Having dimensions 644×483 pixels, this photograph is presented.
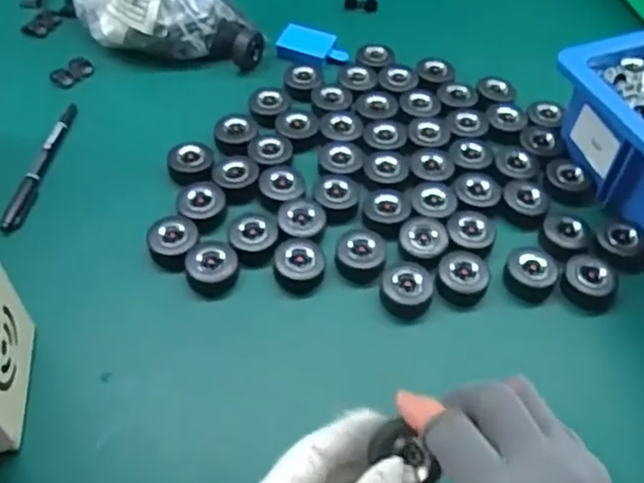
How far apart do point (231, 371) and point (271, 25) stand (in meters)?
0.374

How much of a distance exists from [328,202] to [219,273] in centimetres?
10.3

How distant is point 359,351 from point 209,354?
0.103 meters

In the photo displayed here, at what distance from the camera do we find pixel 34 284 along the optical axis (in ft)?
1.563

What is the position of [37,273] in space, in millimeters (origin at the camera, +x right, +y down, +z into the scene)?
(-205, 23, 482)

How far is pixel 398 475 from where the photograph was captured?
331 mm

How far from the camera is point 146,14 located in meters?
0.588

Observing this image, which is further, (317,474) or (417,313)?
(417,313)

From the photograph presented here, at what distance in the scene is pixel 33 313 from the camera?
460 mm

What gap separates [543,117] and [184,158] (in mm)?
317

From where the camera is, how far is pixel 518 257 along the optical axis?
0.491m

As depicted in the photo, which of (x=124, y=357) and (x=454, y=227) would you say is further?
(x=454, y=227)

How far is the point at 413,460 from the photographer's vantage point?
358 mm

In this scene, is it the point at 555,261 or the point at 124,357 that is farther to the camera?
the point at 555,261

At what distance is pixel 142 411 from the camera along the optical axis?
43.1 cm

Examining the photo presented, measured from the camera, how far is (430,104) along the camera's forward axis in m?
0.591

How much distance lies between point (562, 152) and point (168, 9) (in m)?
0.375

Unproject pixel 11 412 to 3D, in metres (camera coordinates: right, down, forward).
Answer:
(-0.183, 0.100, 0.402)

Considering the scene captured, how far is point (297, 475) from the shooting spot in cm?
33.7

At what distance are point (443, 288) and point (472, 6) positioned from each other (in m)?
0.396

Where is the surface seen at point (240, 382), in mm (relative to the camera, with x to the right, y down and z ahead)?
(-54, 94, 452)

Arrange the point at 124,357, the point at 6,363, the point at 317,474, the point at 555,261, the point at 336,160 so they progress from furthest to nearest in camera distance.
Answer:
1. the point at 336,160
2. the point at 555,261
3. the point at 124,357
4. the point at 6,363
5. the point at 317,474

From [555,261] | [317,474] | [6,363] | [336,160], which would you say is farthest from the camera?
[336,160]
